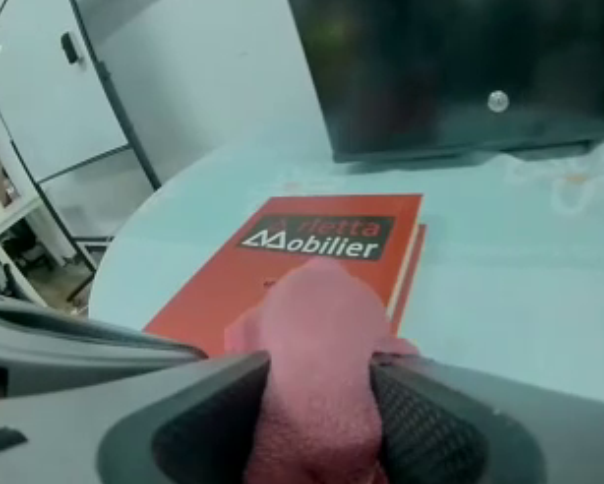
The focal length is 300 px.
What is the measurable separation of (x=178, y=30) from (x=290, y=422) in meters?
1.298

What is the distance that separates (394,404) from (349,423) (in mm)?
18

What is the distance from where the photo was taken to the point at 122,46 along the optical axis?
1.046m

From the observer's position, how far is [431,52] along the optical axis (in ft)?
0.807

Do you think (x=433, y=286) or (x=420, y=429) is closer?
(x=420, y=429)

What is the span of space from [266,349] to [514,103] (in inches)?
12.69

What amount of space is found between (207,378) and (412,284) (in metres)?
0.170

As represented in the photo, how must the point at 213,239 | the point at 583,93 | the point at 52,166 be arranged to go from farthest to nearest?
the point at 52,166
the point at 213,239
the point at 583,93

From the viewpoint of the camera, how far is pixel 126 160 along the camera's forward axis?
1.473m

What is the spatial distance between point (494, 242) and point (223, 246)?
0.236m

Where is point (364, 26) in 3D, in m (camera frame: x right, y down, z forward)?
(0.064, -0.222, 0.255)

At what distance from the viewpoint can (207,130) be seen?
118.3 centimetres

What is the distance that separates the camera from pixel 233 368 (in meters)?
0.094

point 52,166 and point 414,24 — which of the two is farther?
point 52,166

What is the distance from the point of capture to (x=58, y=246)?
7.646 ft

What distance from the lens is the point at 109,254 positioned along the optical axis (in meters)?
0.451

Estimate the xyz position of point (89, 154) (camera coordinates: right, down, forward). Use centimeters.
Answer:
(-93.0, -35.7, 111.0)

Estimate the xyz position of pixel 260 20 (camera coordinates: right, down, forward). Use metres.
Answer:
(-0.148, -0.732, 0.827)

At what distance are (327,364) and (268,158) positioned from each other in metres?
0.514

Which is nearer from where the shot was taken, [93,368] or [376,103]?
[93,368]

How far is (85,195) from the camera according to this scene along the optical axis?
186.8 cm

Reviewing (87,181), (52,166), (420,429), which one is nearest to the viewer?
(420,429)

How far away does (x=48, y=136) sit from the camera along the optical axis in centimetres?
115.6
